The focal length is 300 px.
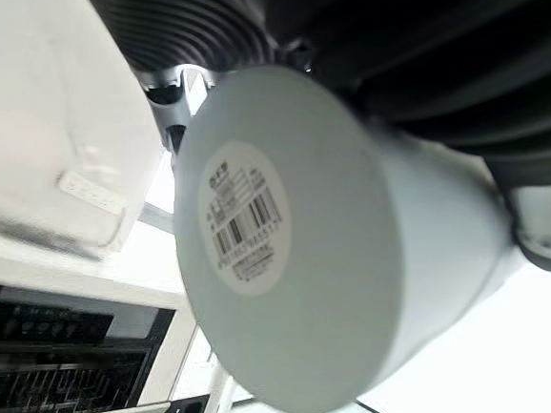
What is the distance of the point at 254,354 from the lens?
8.1cm

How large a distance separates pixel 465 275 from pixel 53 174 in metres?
1.134

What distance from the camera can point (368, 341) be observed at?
61 millimetres

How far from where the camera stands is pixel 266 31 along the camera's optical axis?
6.5 cm

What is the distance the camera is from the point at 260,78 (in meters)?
0.070

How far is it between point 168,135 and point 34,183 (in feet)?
3.365

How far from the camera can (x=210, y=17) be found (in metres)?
0.074

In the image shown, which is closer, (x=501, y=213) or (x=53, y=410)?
(x=501, y=213)

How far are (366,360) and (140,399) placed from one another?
0.821 meters

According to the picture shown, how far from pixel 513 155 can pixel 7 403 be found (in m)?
0.729

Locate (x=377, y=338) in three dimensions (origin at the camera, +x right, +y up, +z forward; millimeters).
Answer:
(21, -27, 60)

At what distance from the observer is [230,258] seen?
0.276 feet

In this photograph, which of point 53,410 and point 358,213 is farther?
point 53,410

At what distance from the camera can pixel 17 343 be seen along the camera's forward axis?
0.474 meters

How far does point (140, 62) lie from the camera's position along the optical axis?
0.296 feet

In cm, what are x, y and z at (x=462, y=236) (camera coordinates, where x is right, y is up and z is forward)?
(4.6, -0.7, 7.3)

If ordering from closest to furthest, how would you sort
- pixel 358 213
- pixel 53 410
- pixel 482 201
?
1. pixel 358 213
2. pixel 482 201
3. pixel 53 410

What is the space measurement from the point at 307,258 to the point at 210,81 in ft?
0.210

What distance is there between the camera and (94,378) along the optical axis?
588mm

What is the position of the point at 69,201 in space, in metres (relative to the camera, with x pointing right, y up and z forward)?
(-0.676, 0.015, 0.968)

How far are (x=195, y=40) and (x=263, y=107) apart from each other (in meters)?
0.031

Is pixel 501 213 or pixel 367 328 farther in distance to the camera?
pixel 501 213

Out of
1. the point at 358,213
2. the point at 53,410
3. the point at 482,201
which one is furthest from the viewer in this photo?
the point at 53,410
